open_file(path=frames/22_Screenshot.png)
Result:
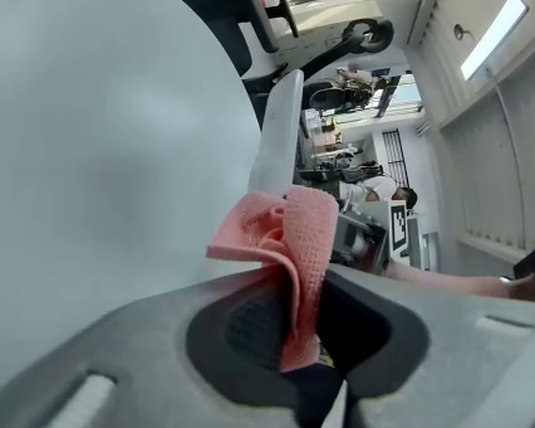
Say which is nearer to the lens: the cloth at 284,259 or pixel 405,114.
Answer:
The cloth at 284,259.
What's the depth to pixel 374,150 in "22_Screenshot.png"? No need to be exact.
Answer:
369 centimetres.
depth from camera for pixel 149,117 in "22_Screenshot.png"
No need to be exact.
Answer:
17 centimetres.
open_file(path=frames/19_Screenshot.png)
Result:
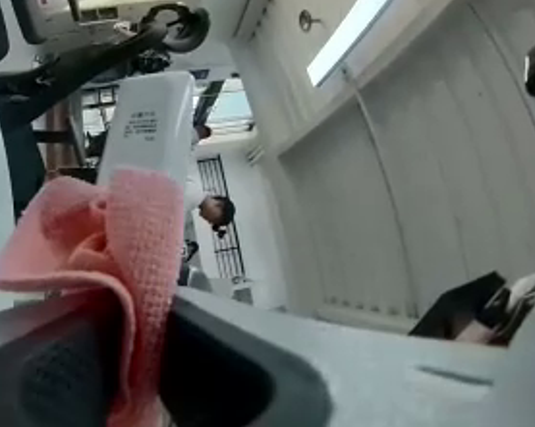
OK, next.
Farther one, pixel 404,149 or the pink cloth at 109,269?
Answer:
Pixel 404,149.
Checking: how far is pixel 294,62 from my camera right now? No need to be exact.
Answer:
348 centimetres.
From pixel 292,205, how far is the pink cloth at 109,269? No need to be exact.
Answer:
396 centimetres.
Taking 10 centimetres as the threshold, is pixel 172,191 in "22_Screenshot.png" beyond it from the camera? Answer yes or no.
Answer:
Yes.
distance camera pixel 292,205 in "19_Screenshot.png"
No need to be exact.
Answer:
402 centimetres.
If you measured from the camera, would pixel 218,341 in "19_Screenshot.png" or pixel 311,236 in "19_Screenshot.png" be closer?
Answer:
Pixel 218,341 in "19_Screenshot.png".
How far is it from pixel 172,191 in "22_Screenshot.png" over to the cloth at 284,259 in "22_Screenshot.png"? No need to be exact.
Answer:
16 centimetres.
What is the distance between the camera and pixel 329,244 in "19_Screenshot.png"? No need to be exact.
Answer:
374 centimetres.
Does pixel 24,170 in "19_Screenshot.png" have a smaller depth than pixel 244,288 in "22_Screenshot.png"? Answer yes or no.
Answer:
No.
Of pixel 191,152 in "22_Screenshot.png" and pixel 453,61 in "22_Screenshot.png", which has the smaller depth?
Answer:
Pixel 191,152 in "22_Screenshot.png".
